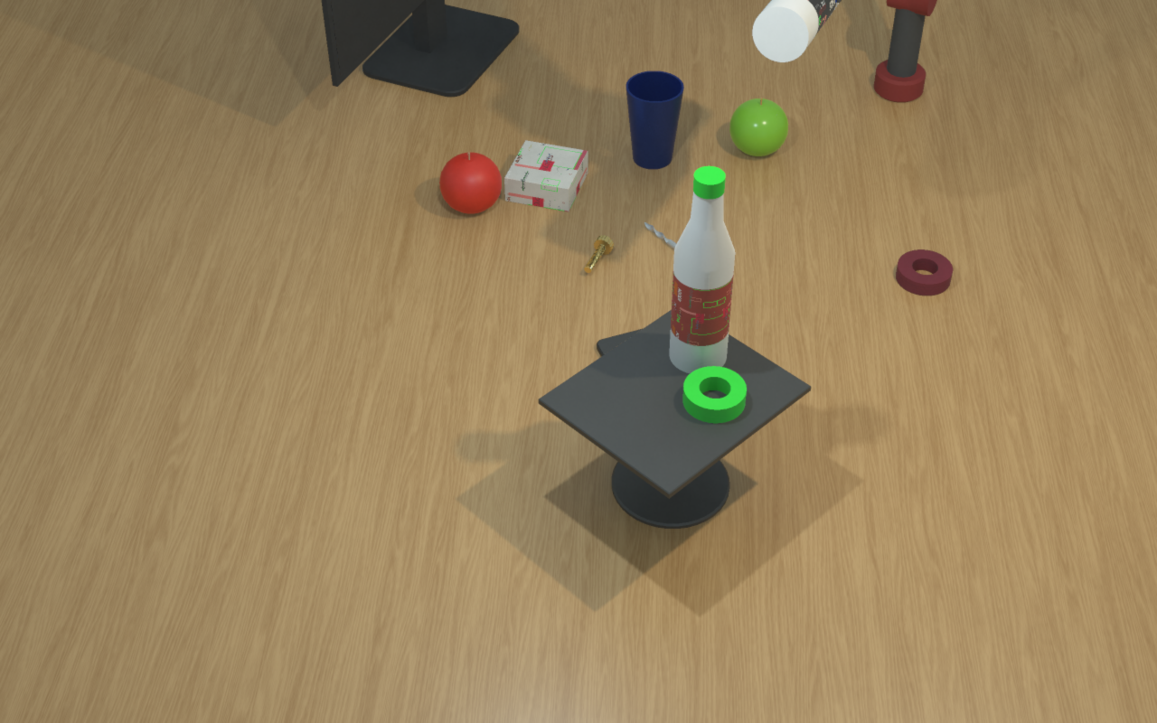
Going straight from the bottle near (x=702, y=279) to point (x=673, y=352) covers 11 centimetres.
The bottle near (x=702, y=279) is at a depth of 151 centimetres.
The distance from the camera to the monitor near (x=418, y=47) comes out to 230 centimetres.
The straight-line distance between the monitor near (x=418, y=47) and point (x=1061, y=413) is 109 centimetres.
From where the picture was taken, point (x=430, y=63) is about 228 centimetres away.
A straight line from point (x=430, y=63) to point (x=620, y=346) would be 82 centimetres long.
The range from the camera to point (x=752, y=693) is 148 centimetres.
